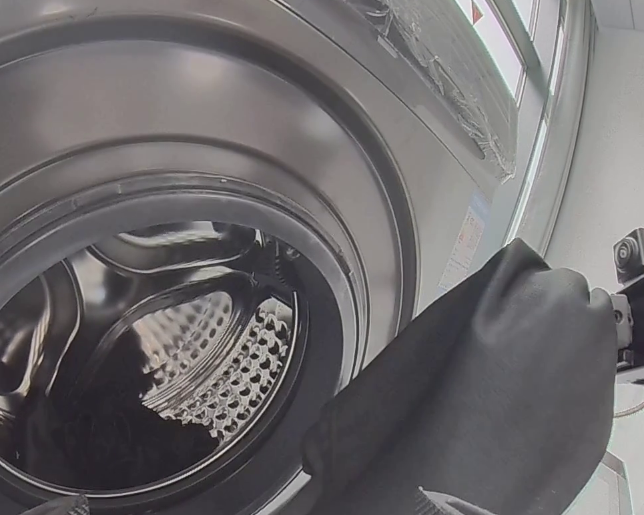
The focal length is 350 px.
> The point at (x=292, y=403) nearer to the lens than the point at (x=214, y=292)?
Yep
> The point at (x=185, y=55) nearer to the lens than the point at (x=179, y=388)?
Yep
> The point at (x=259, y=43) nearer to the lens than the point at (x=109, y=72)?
Nope
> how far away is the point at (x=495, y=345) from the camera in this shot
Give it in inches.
6.3 inches
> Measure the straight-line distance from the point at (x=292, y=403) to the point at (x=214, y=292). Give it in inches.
10.4 inches
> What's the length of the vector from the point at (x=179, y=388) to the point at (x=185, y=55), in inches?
20.7 inches
